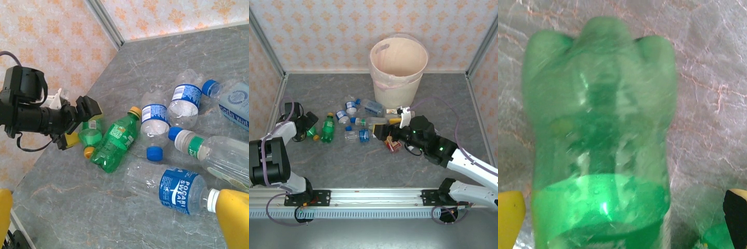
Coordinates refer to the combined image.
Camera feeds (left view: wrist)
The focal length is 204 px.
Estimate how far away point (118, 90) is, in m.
0.639
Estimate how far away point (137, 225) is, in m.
0.351
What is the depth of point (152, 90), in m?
0.547
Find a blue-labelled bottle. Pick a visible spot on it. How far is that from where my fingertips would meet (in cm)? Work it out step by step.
Where the fingertips would meet: pixel (114, 199), depth ≈ 9.3 cm
Blue-labelled bottle: pixel (179, 189), depth ≈ 28.5 cm
Ahead = object depth − fingertip depth = 28.5 − 9.3 = 19.2 cm
Right of the fingertips ≈ 9.2 cm
Down from the fingertips ≈ 5.9 cm
Straight-line distance = √(ahead² + right² + down²) = √(19.2² + 9.2² + 5.9²) = 22.1 cm
